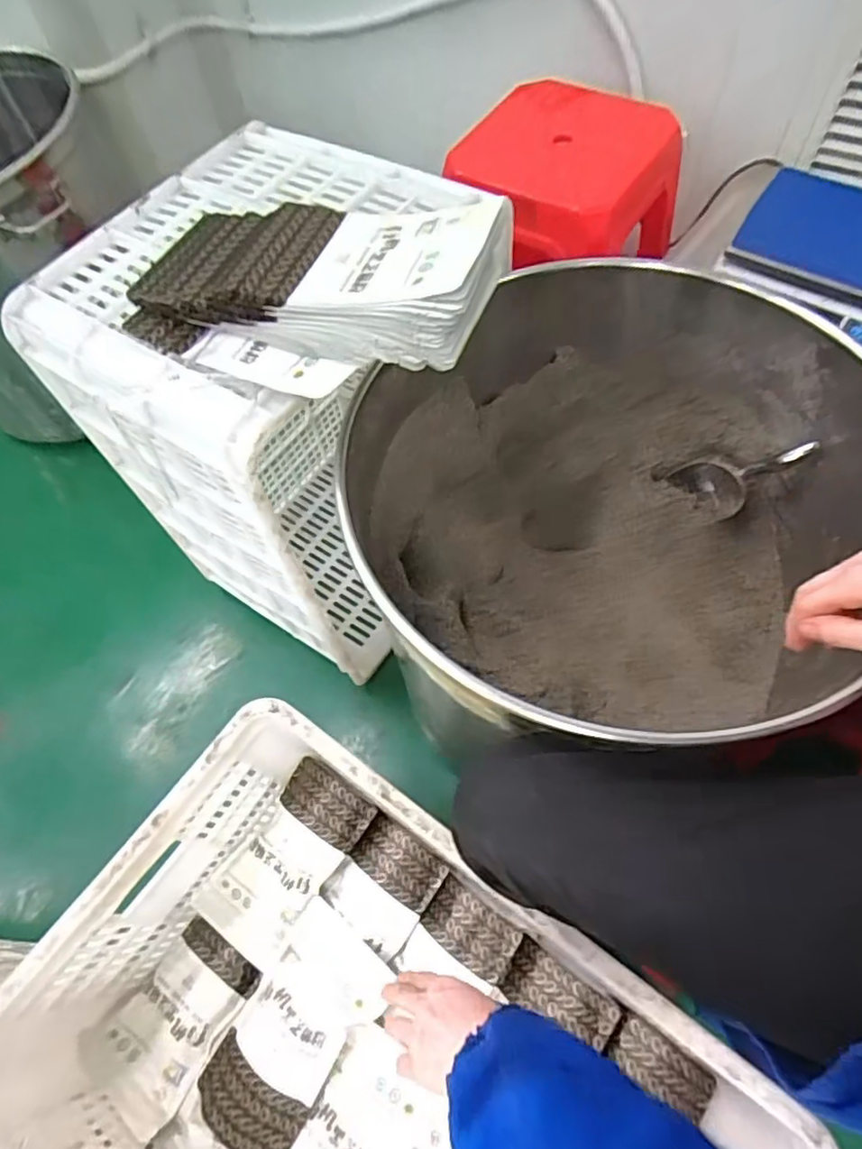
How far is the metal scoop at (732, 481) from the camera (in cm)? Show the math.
Edges: (654, 475), (820, 449)
Actual size ~ 19.9 cm
Size in the image = sqrt((820 - 654)**2 + (475 - 449)**2) = 168 px
Focal length ~ 620 px
Depth = focal length * actual size / size in the image = 620 * 19.9 / 168 = 73.4 cm
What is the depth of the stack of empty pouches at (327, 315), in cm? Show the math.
Edges: (129, 295), (496, 283)
Actual size ~ 31.9 cm
Size in the image = sqrt((496 - 129)**2 + (295 - 283)**2) = 367 px
Depth = focal length * actual size / size in the image = 620 * 31.9 / 367 = 53.9 cm
